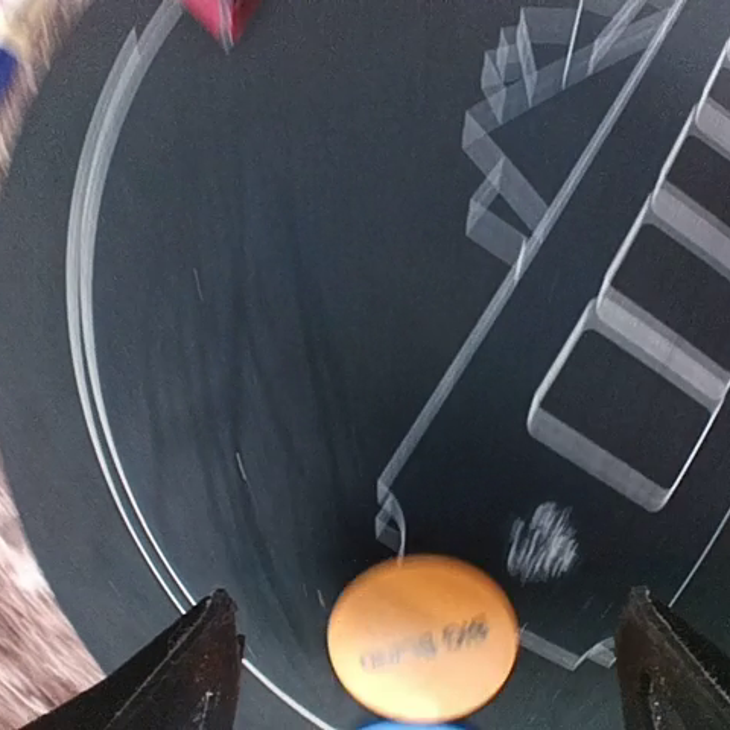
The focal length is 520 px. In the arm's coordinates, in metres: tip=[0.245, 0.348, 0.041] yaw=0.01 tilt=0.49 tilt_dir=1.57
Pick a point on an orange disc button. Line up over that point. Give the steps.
Orange disc button: at (422, 637)
Spot straight below the gripper: (429, 580)
Offset right in the picture: about -0.002 m
Offset up in the picture: about -0.016 m
Picture right, in the arm's axes = (cos(yaw), sin(yaw)) = (cos(0.01), sin(0.01)) = (1.000, 0.010)
Picture up, in the arm's axes = (-sin(yaw), cos(yaw)) = (-0.010, 1.000)
Move = offset right * picture right + offset up * picture up = -0.002 * (1.000, 0.010) + (-0.016) * (-0.010, 1.000) = (-0.002, -0.016) m
Goal = tip + move = (0.245, 0.348) + (-0.002, -0.016) = (0.243, 0.332) m
Distance to move = sqrt((-0.002)^2 + (-0.016)^2) = 0.016 m
Lined up to begin with (within 0.02 m)? 0.016 < 0.02, so yes
